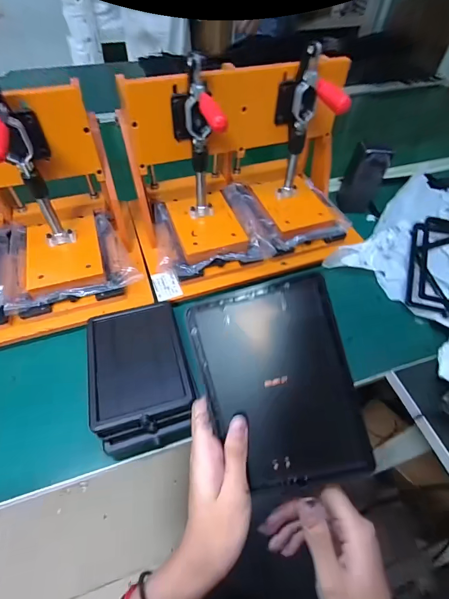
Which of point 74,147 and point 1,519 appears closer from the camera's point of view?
point 74,147

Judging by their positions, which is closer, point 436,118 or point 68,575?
point 68,575

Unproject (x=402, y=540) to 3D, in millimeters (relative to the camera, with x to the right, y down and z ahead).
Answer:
(547, 740, 989)

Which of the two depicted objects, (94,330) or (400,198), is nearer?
(94,330)

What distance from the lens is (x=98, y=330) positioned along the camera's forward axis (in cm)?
44.3

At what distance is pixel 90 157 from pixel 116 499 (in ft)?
3.157

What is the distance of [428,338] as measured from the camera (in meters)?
0.470

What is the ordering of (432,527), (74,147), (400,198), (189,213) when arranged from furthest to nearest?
(432,527), (400,198), (189,213), (74,147)

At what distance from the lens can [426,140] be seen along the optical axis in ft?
4.080

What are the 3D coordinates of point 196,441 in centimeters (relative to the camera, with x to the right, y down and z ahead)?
(-2.2, 11.4, 25.8)

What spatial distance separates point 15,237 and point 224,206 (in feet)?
1.091

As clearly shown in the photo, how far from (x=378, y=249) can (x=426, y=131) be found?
3.323 ft

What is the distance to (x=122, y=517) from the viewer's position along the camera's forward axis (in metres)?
0.947

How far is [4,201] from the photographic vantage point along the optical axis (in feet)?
1.672

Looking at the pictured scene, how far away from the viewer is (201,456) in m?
0.252

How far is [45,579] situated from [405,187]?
1.329 m

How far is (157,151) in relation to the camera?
1.537 feet

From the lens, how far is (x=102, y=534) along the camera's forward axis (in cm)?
92.9

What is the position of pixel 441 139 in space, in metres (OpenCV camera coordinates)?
(0.804, -0.596, 1.196)

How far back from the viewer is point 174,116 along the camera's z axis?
0.438m

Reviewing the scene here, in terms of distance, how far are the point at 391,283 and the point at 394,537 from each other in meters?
0.927

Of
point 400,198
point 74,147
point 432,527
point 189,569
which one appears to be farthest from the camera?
point 432,527

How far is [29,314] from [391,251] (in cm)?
58.1
